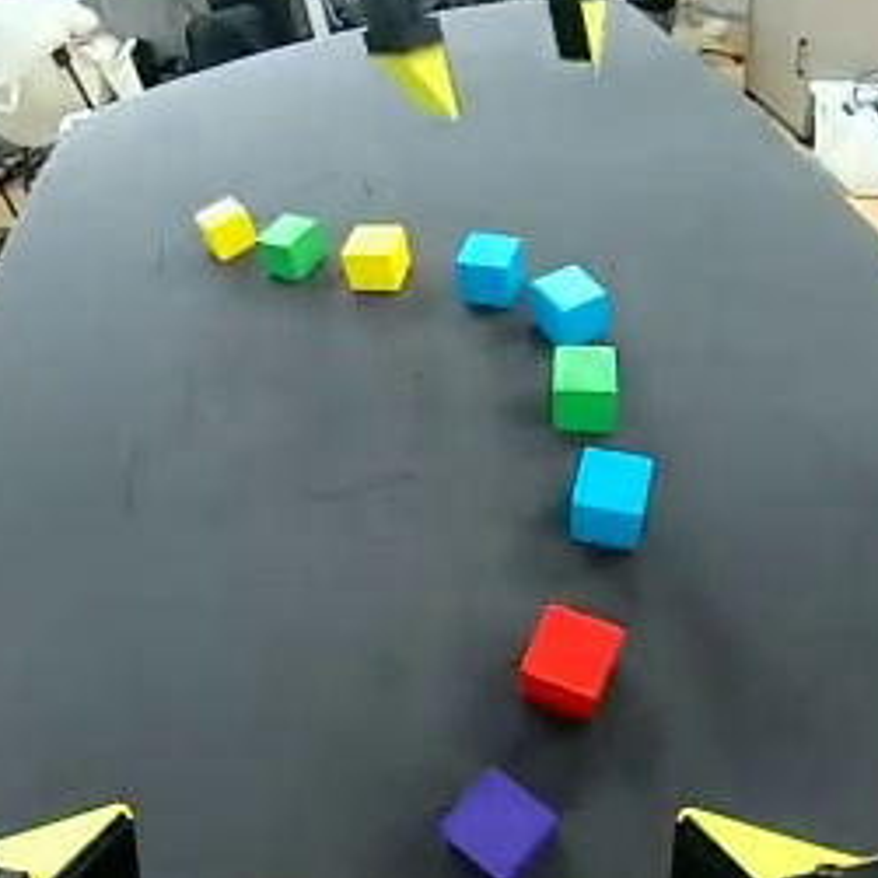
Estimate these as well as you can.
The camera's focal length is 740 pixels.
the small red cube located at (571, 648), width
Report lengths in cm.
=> 3.2
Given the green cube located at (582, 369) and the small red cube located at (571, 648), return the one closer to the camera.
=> small red cube
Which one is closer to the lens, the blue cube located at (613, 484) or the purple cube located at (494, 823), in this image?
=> purple cube
